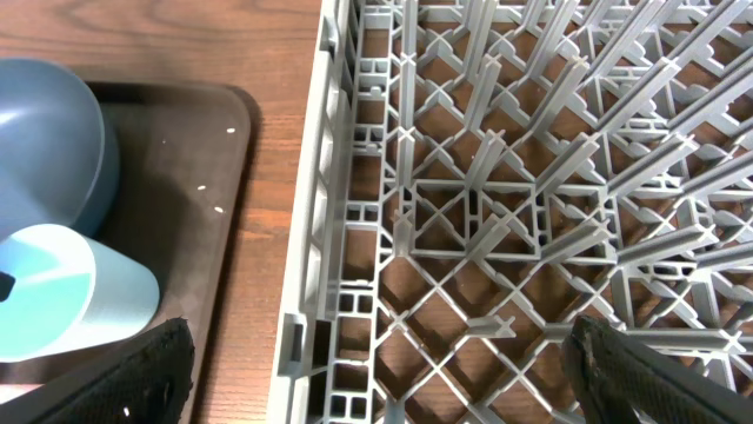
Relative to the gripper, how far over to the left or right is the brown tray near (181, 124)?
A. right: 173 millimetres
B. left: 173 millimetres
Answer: B. left: 173 millimetres
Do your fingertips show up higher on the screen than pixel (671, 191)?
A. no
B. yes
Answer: A. no
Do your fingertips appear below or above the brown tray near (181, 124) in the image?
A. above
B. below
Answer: B. below
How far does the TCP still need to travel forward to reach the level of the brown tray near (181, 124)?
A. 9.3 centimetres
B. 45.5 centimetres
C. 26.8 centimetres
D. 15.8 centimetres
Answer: C. 26.8 centimetres
